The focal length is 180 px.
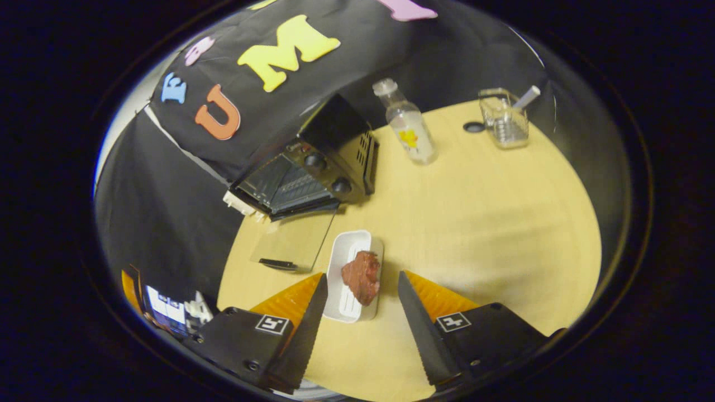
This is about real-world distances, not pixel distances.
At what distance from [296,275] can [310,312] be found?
0.994 feet

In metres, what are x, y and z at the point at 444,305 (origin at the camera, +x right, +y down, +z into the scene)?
(0.050, 0.068, 0.082)

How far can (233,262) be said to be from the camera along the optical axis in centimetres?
63.4

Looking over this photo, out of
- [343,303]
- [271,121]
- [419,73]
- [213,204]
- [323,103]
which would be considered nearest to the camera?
[343,303]

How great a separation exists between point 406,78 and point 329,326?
733 mm

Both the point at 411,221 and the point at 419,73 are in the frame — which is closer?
the point at 411,221

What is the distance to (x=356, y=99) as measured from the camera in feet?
1.66

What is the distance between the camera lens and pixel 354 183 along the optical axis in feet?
1.06

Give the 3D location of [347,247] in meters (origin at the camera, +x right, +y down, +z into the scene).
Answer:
(-0.020, 0.082, 0.298)

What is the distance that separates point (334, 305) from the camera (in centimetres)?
23.8

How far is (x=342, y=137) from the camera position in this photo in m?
0.32

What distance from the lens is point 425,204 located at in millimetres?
284

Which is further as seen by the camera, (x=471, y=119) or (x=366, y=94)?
(x=366, y=94)

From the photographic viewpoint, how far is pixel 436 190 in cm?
28.7

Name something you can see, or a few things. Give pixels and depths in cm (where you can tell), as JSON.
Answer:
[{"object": "clear bottle", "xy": [408, 123]}, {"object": "wire holder", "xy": [503, 120]}, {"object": "oven", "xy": [315, 161], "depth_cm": 27.0}, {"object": "door", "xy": [293, 243], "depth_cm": 42.7}, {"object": "white tray", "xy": [347, 304], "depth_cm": 23.8}]

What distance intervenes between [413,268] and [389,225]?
3.79 inches

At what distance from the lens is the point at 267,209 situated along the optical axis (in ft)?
1.63

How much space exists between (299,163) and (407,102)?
0.21m
